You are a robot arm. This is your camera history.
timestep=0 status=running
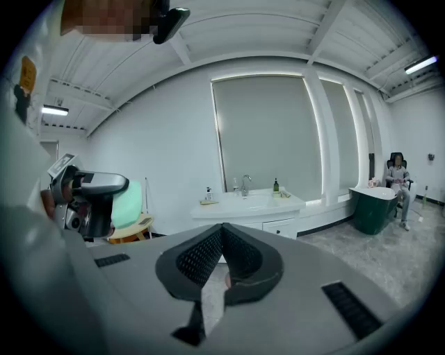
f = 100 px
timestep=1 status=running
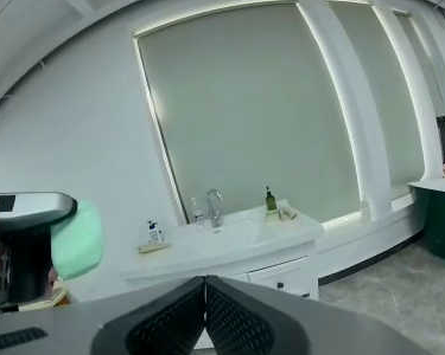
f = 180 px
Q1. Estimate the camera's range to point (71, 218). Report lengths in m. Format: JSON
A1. {"result_m": 0.13}

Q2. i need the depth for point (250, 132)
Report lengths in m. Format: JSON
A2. {"result_m": 1.39}

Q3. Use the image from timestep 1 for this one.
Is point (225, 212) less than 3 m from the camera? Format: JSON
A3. {"result": true}

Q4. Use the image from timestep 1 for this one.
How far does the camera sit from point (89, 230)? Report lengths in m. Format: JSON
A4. {"result_m": 0.13}

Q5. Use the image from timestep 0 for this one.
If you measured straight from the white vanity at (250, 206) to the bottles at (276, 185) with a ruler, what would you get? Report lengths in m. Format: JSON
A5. {"result_m": 0.47}

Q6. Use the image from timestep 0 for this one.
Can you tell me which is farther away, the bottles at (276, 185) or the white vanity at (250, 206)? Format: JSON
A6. {"result": "bottles"}

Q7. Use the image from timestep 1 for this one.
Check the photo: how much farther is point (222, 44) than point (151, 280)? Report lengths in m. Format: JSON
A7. {"result_m": 0.59}

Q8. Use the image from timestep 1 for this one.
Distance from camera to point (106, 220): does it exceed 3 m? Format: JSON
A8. {"result": false}

